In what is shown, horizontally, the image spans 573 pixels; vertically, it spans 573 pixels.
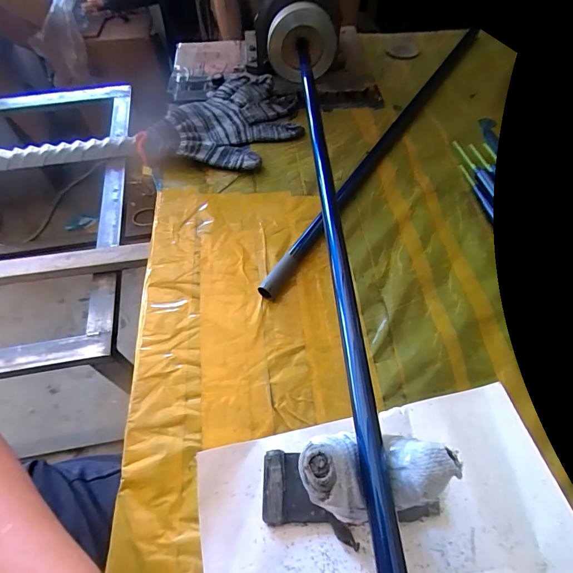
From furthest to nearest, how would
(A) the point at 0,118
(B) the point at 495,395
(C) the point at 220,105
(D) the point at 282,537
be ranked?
(A) the point at 0,118 > (C) the point at 220,105 > (B) the point at 495,395 > (D) the point at 282,537

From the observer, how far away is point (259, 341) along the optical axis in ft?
0.965

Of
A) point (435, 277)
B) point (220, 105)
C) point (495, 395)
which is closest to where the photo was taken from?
point (495, 395)

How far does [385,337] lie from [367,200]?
0.145m

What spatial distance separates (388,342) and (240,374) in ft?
0.384

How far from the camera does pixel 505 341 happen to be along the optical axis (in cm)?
29.3

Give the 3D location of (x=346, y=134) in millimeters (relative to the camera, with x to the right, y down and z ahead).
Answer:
(67, -170, 419)

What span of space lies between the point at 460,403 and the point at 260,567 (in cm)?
17.0

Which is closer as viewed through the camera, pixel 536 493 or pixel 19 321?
pixel 536 493

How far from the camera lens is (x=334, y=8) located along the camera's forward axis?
39.8cm

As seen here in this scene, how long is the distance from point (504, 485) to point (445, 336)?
10.4cm

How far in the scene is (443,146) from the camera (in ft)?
1.354

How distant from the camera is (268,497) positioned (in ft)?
0.768

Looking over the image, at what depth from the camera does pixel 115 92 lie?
0.862m

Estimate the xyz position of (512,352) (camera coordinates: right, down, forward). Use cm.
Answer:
(17.4, 5.1, 28.7)

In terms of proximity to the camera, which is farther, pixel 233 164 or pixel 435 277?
pixel 233 164

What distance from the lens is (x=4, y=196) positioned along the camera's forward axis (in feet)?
4.415

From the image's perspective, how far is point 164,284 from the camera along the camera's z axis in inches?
12.71

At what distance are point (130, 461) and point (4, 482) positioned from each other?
7.1cm

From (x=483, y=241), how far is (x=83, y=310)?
110.7 centimetres

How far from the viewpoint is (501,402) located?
0.269 meters

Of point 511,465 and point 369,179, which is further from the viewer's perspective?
point 369,179

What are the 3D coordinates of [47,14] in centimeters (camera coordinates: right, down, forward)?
(-70.4, -79.9, 109.8)
